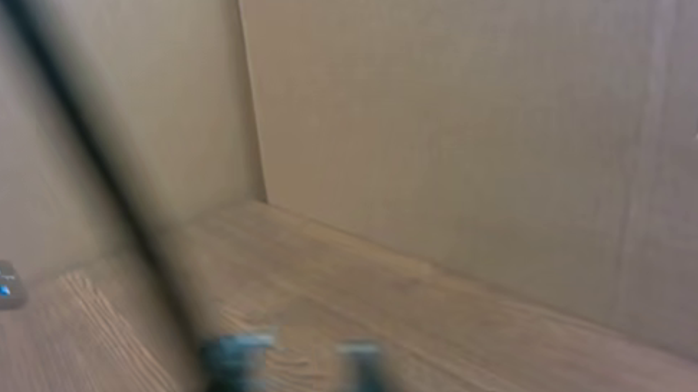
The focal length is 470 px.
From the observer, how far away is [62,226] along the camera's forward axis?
785 millimetres

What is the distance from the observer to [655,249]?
479mm

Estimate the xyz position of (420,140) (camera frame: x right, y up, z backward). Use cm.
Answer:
(9.5, 7.7, -64.5)

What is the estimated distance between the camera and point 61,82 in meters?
0.748

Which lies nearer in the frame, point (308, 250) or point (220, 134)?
point (308, 250)

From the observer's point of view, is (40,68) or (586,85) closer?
(586,85)

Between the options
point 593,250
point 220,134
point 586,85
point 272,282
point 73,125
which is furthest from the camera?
point 220,134

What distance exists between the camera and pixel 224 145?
38.48 inches

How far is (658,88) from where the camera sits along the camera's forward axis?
436 mm

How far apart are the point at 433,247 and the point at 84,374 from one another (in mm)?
489

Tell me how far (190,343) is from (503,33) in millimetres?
522

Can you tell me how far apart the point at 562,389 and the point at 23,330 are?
703 mm

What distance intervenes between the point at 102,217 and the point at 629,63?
0.828 meters

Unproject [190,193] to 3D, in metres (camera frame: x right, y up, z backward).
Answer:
(-0.331, 0.006, -0.946)

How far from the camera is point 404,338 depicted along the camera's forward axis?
1.801 feet

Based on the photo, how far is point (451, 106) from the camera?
1.947 feet

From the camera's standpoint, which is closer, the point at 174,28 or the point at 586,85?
the point at 586,85

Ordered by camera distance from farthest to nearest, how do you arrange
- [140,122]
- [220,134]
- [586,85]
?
[220,134] → [140,122] → [586,85]

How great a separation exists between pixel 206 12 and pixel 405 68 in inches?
19.22

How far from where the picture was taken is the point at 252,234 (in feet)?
2.873

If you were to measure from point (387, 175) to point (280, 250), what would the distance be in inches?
9.04

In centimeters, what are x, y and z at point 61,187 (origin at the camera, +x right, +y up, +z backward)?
(-50.5, 1.5, -77.4)

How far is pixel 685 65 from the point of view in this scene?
417 millimetres
